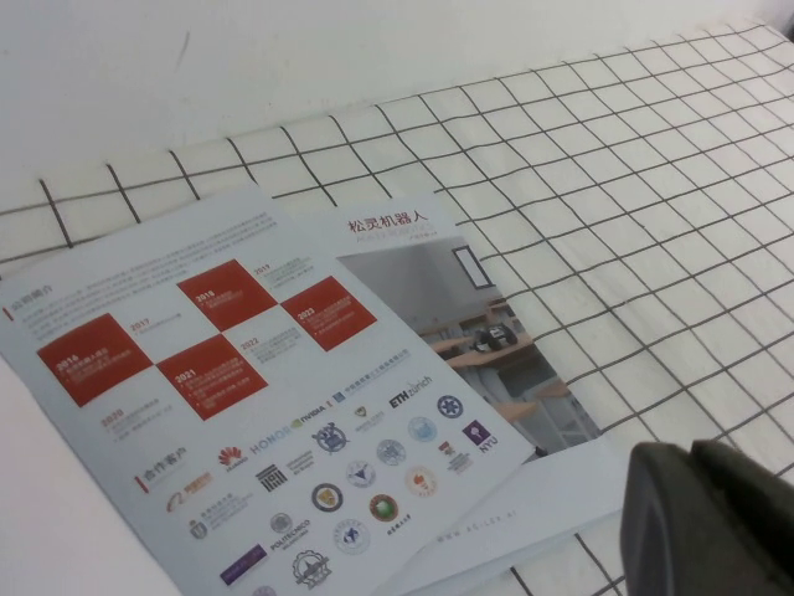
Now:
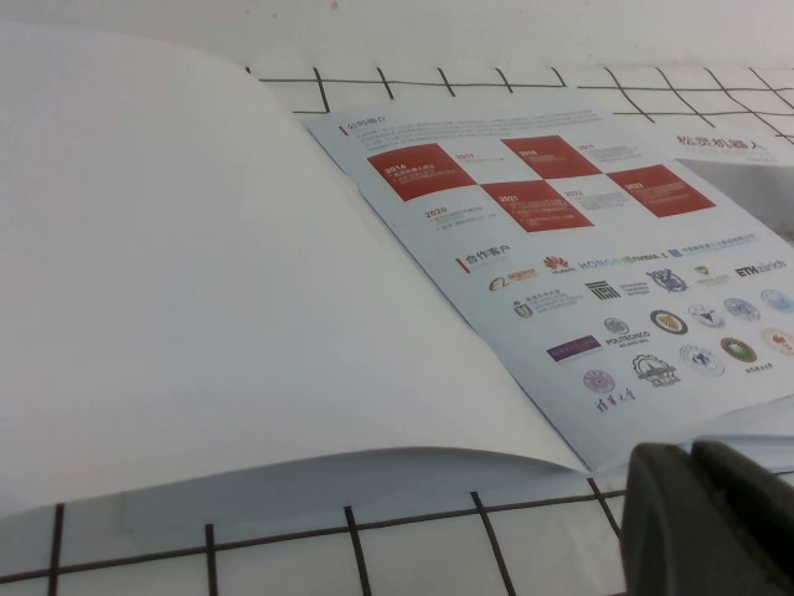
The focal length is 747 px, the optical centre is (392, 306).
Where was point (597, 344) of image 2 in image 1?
[263, 553]
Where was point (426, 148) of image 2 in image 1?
[98, 324]
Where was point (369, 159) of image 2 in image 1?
[38, 353]
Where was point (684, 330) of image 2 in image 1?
[339, 503]
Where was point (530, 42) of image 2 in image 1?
[201, 124]
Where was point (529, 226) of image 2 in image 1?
[205, 411]
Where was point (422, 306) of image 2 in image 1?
[106, 547]
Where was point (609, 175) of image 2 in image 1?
[283, 305]
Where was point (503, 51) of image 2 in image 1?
[174, 137]
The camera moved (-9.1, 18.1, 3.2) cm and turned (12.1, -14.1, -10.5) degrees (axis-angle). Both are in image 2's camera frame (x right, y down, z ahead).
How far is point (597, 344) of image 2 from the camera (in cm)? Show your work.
Match in image 1: (263, 553)
Lens distortion: small
Corrected for the turn = (263, 553) rotated by (-12.1, 14.1, 10.5) degrees = (383, 723)
Parallax in y = 723 − 344 = 379 px
Pixels from centre = 723 − 306 = 417 px
Depth = (focal length × move down − pixels from centre × move ahead) / parallax = (747 × 18.1 − 417 × 3.2) / 379 = (13520.7 − 1334.4) / 379 = 12186.3 / 379 = 32.2 cm
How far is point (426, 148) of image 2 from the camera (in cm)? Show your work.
Match in image 1: (98, 324)
Lens distortion: small
Corrected for the turn = (98, 324) rotated by (-12.1, 14.1, 10.5) degrees = (279, 443)
Parallax in y = 443 − 148 = 295 px
Pixels from centre = 443 − 306 = 137 px
Depth = (focal length × move down − pixels from centre × move ahead) / parallax = (747 × 18.1 − 137 × 3.2) / 295 = (13520.7 − 438.4) / 295 = 13082.3 / 295 = 44.3 cm
